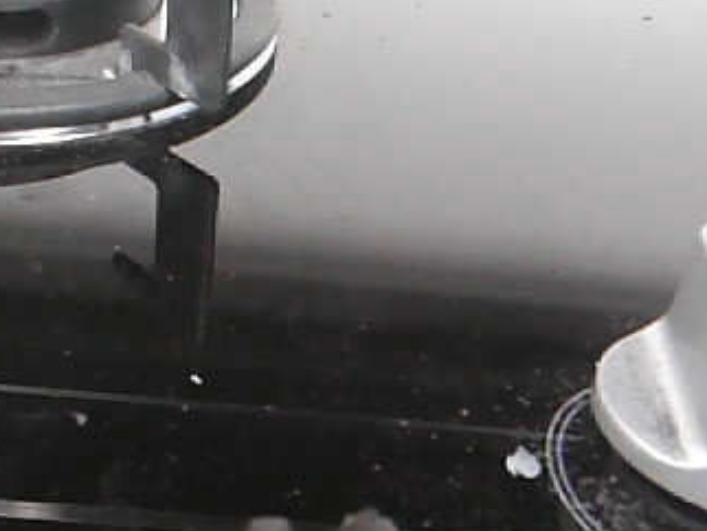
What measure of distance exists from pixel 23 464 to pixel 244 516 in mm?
37

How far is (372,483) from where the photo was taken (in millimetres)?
180

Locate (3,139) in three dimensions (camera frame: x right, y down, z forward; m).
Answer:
(-0.081, -0.029, 0.250)

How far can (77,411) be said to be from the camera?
0.611ft

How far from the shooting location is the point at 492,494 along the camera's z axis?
181 mm

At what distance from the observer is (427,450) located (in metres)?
0.188

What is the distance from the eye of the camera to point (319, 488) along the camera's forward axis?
17.8 centimetres

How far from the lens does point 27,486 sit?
0.171 m

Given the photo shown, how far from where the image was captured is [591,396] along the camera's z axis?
20.5 centimetres

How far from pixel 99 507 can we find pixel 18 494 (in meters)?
0.013

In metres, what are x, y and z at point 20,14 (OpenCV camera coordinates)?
(-0.085, -0.065, 0.278)

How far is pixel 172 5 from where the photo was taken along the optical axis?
0.837ft

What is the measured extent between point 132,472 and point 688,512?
9.3 cm

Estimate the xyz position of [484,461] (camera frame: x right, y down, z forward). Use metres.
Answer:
(0.023, 0.034, 0.187)

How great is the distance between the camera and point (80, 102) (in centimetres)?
25.8
